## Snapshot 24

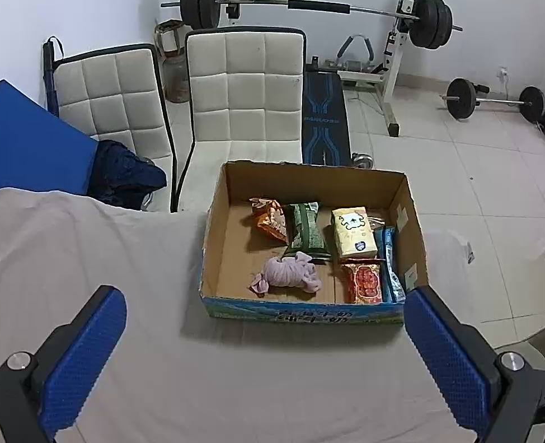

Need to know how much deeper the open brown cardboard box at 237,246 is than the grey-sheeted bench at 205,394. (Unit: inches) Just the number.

5.9

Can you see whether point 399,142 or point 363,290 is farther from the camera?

point 399,142

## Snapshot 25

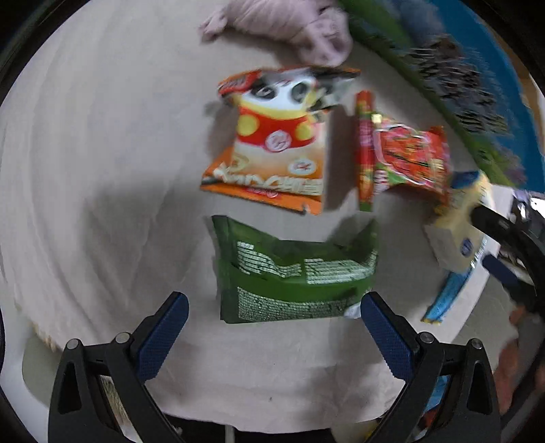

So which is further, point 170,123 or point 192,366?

point 192,366

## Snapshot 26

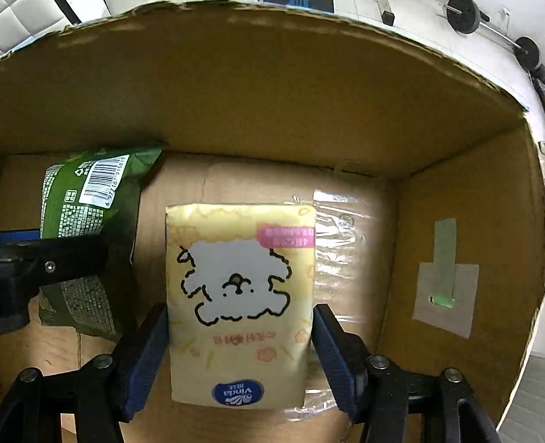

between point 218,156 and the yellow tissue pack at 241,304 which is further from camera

point 218,156

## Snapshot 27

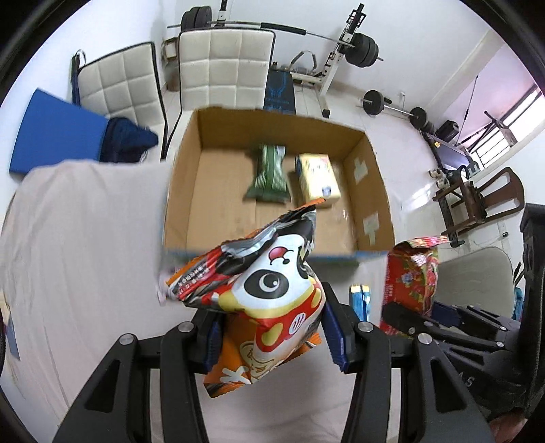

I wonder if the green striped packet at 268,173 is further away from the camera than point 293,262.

yes

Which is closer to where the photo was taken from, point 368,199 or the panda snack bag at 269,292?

panda snack bag at 269,292

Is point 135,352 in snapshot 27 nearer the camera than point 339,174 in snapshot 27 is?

yes

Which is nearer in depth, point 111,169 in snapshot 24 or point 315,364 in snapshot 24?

point 315,364 in snapshot 24

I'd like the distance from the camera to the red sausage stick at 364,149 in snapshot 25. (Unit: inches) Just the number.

4.4

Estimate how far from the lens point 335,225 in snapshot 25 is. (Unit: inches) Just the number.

5.2

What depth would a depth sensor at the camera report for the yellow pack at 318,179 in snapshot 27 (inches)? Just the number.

14.8

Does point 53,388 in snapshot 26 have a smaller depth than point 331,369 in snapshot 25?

yes

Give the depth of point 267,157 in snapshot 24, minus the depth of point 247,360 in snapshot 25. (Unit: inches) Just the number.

40.8

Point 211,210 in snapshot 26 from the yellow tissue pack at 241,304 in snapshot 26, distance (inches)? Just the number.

1.6

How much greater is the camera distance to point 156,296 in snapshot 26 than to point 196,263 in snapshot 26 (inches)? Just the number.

1.7

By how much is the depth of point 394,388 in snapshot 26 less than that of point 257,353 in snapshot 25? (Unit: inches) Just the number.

2.9

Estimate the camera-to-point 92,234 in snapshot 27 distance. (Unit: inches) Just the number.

11.7

